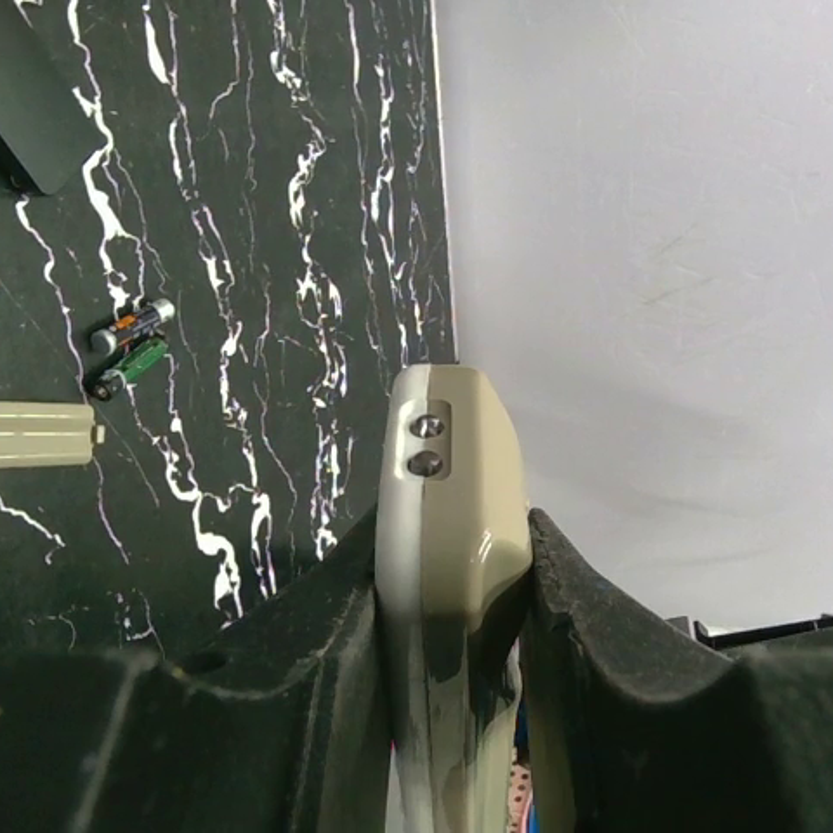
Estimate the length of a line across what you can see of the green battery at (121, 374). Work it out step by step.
Actual span ≈ 3.9 cm
Edges: (95, 395), (164, 340)
Span in pixels = √((164 - 95)² + (395 - 340)²) = 88 px
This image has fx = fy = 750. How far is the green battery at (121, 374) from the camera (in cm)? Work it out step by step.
Depth = focal length × actual span / span in pixels = 750 × 3.9 / 88 = 33.2 cm
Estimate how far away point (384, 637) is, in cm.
10.1
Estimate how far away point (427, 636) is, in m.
0.099
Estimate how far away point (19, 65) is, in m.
0.254
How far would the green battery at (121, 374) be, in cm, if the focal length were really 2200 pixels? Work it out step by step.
Depth = focal length × actual span / span in pixels = 2200 × 3.9 / 88 = 97.5 cm
